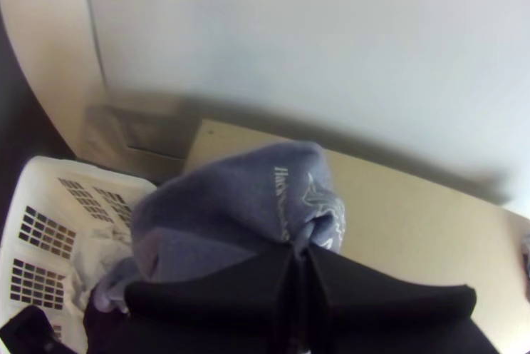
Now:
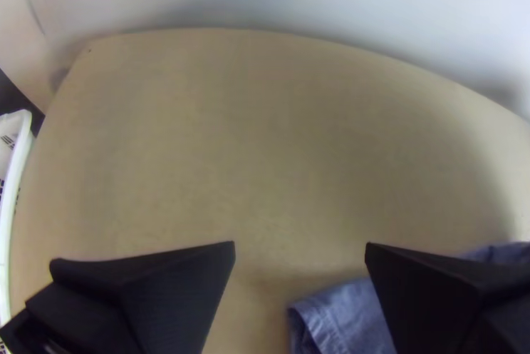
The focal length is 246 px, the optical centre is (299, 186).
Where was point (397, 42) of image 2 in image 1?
[424, 155]
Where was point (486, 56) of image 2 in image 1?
[480, 162]
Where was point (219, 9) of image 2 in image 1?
[311, 116]
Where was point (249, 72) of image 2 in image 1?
[363, 196]
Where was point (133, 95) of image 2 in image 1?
hidden
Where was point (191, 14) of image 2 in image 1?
[287, 113]
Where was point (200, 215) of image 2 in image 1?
hidden
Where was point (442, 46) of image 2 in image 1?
[452, 158]
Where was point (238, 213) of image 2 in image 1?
hidden
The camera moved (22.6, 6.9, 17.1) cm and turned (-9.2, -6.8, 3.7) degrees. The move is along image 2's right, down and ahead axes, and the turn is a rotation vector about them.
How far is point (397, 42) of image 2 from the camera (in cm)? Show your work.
In image 1: (424, 155)
Lens distortion: too large to triangulate
Depth ≈ 38.6 cm
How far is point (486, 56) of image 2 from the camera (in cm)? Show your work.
In image 1: (480, 162)
Lens distortion: too large to triangulate
Depth ≈ 34.5 cm
